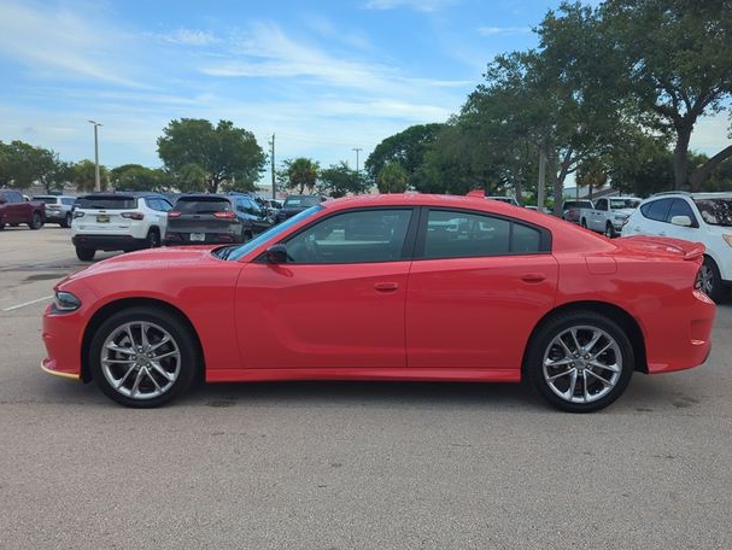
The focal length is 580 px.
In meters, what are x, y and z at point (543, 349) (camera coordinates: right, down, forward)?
(1.25, 0.52, 4.10)

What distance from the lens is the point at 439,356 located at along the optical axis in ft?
13.6

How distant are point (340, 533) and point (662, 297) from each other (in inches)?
111

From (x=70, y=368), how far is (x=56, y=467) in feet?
3.46

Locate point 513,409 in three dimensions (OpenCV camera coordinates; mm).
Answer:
(1063, 971, 4206)

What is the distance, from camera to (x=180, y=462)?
11.0 ft

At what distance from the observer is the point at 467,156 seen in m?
35.5

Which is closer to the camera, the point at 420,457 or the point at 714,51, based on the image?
the point at 420,457

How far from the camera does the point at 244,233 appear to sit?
12.5 metres

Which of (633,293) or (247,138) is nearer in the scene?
(633,293)

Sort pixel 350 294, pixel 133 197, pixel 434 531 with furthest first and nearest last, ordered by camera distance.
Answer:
pixel 133 197 > pixel 350 294 > pixel 434 531

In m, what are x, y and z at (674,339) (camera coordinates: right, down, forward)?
(2.18, 0.46, 4.13)

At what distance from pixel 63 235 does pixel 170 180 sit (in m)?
42.1

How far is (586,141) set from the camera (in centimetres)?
2063

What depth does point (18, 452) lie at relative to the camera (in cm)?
340

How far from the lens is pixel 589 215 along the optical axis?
92.3 feet

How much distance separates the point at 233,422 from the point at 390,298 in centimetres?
136

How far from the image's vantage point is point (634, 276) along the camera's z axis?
4.08 meters

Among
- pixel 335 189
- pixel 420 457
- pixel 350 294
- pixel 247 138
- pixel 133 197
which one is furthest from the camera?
pixel 247 138

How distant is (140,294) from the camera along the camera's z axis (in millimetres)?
4111

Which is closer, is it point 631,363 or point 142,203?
point 631,363

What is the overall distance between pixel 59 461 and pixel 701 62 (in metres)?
11.1

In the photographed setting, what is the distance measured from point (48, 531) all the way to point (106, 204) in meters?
11.4
